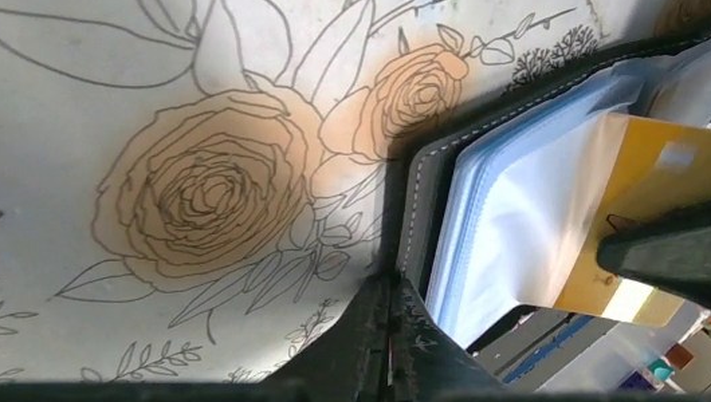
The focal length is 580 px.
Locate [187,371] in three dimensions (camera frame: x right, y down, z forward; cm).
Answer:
(-3.6, 3.7, 12.5)

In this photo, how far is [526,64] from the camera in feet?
0.419

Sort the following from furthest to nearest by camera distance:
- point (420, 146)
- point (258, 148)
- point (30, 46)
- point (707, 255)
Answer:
point (707, 255) > point (420, 146) > point (258, 148) > point (30, 46)

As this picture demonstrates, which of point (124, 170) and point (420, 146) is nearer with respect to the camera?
point (124, 170)

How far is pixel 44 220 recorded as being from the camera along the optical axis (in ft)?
0.269

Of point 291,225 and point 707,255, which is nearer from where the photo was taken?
point 291,225

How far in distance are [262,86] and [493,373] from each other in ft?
0.729

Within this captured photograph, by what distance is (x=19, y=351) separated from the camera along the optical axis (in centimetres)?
9.4

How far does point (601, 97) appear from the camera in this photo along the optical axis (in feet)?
0.470

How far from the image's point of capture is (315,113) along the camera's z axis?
10.0 centimetres

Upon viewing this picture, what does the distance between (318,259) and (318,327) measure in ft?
0.088

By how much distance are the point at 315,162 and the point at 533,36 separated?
0.056 metres

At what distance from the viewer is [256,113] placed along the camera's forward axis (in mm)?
92

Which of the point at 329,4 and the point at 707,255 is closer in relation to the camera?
the point at 329,4

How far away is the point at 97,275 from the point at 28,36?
41 millimetres

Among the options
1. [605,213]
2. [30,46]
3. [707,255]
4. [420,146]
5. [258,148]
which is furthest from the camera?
[605,213]

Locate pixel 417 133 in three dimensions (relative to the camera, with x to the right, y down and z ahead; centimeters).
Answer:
(1.3, -1.4, 12.0)

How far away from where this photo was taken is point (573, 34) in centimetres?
13.1

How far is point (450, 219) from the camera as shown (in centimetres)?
13.4

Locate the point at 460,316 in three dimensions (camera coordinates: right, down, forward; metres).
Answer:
(0.032, 0.035, 0.169)

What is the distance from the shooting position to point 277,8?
0.083m

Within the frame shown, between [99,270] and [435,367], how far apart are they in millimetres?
54

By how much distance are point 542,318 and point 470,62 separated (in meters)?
0.188
